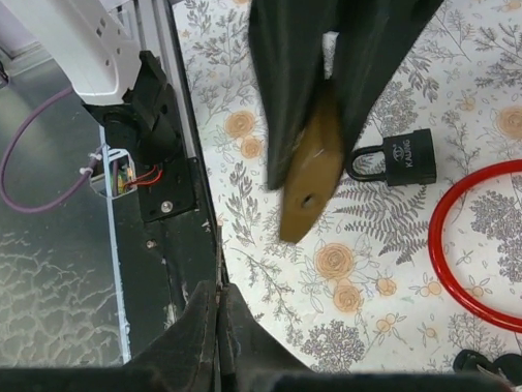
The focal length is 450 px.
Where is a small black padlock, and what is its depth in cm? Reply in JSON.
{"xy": [408, 148], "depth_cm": 45.5}
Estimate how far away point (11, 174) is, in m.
0.66
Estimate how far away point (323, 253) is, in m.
0.47
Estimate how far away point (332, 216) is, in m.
0.48
